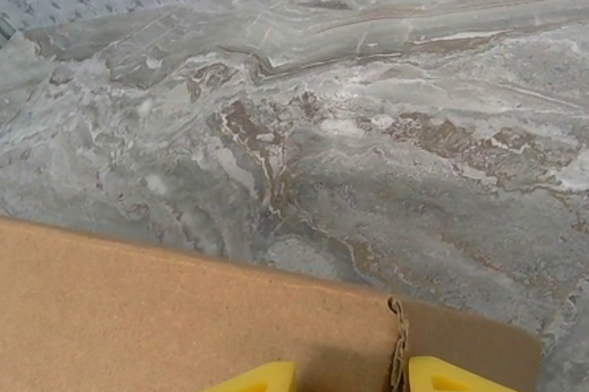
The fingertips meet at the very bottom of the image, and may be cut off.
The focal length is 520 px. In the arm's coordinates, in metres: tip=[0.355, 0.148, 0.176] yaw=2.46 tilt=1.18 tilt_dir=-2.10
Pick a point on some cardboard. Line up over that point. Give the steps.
Cardboard: at (57, 334)
Going straight down, the gripper lands at: (346, 388)
Offset right in the picture ~ -0.085 m
Offset up in the picture ~ 0.028 m
Picture right, in the arm's axes = (cos(yaw), sin(yaw)) = (cos(2.46), sin(2.46)) = (-0.777, 0.630)
Picture up, in the arm's axes = (-sin(yaw), cos(yaw)) = (-0.630, -0.777)
Move = offset right * picture right + offset up * picture up = -0.085 * (-0.777, 0.630) + 0.028 * (-0.630, -0.777) = (0.048, -0.075) m
Goal = tip + move = (0.355, 0.148) + (0.048, -0.075) = (0.403, 0.073) m
Distance to move = sqrt(0.048**2 + (-0.075)**2) = 0.089 m
Lined up to begin with (within 0.02 m)? 0.089 >= 0.02, so no
